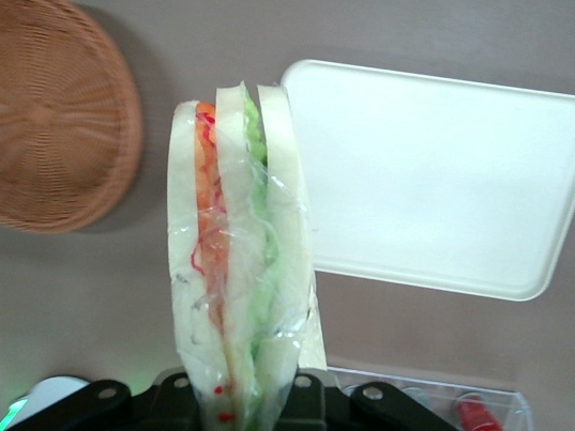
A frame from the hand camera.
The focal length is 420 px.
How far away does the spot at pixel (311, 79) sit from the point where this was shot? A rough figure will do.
0.50 m

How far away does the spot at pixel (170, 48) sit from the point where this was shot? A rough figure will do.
0.51 m

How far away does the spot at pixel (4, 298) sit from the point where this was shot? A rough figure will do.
0.63 m

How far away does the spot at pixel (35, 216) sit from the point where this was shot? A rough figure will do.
0.54 m

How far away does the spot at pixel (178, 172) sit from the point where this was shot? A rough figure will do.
0.12 m

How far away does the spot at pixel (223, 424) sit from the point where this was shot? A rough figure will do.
0.10 m

